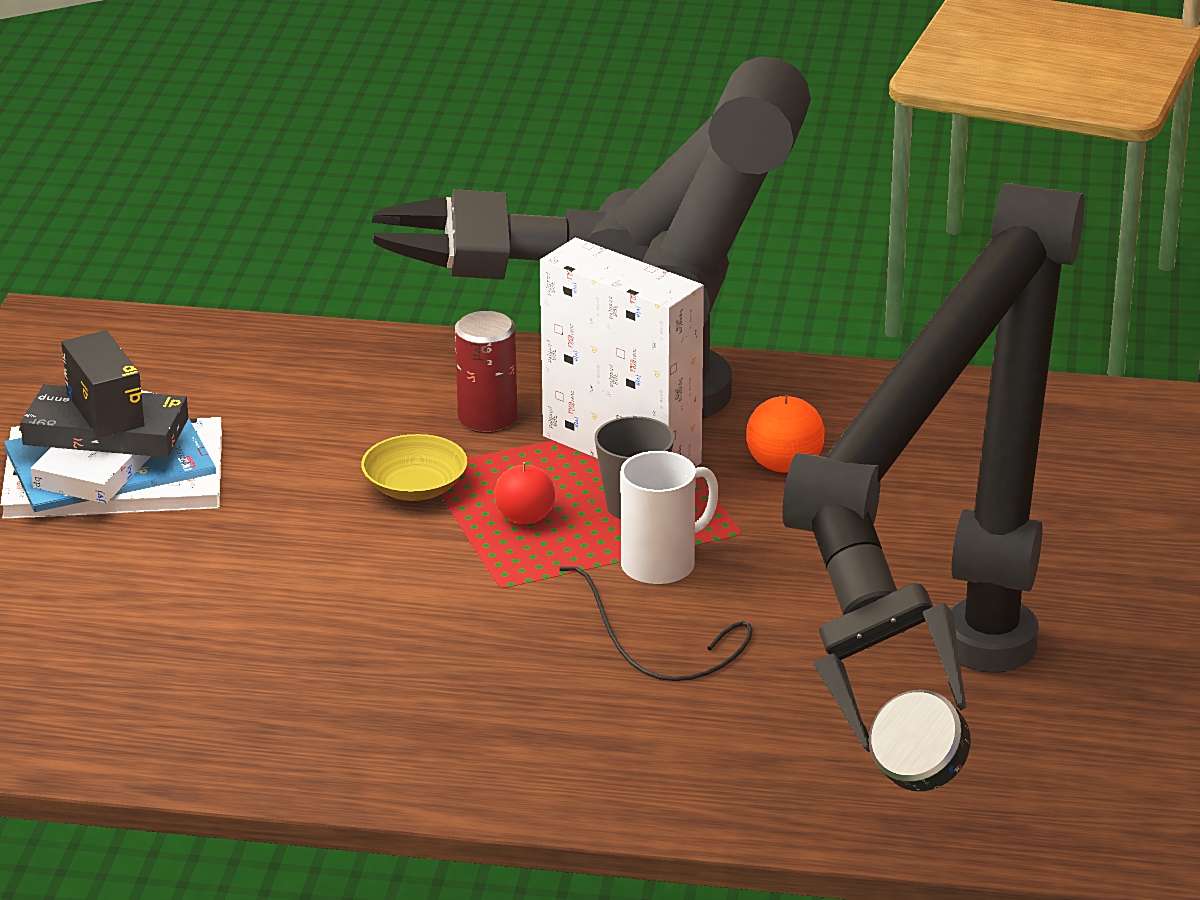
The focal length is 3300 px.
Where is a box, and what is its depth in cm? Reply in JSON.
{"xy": [619, 347], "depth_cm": 348.9}
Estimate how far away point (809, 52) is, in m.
6.435
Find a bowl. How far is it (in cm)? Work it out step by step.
Position in the image: (414, 466)
Edges: (362, 467), (465, 467)
Size in the image = 465 − 362 = 103 px
Real size ≈ 11.0 cm
Distance = focal length × real size / size in the image = 3300 × 11.0 / 103 = 352.4 cm
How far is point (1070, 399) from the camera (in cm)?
368.6
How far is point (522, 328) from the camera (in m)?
5.542
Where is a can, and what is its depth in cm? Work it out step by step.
Position in the image: (919, 740)
Edges: (884, 705), (955, 775)
Size in the image = √((955 − 884)² + (775 − 705)²) = 100 px
Real size ≈ 8.9 cm
Distance = focal length × real size / size in the image = 3300 × 8.9 / 100 = 293.7 cm
